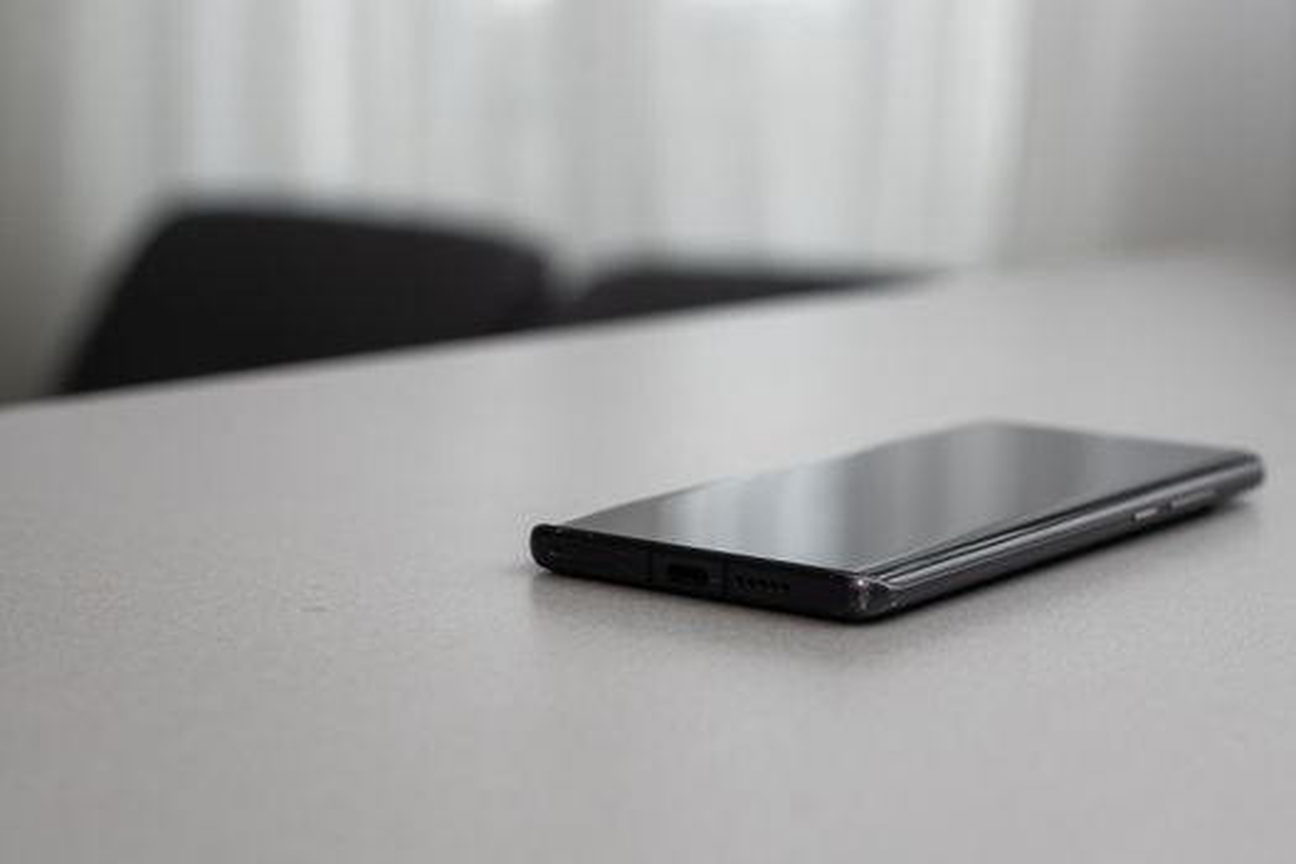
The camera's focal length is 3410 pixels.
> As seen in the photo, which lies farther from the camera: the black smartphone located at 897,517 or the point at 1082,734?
the black smartphone located at 897,517
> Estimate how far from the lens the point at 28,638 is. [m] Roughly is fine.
roughly 0.58 meters
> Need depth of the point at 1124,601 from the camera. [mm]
roughly 624 millimeters
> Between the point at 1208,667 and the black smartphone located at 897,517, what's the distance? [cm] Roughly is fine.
roughly 8 centimeters
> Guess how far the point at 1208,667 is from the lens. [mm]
roughly 578 millimeters
